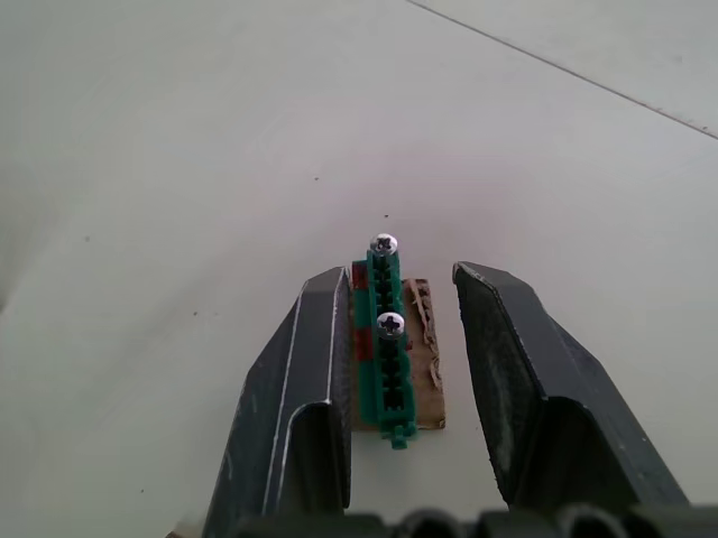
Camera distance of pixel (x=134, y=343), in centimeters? about 11.4 cm
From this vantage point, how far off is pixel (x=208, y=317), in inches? about 4.6 in
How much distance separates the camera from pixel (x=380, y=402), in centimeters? about 9.2 cm
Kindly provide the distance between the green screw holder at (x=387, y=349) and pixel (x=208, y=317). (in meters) about 0.050 m
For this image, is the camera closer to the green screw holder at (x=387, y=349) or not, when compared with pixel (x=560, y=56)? yes
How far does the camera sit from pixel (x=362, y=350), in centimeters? about 10.2 cm
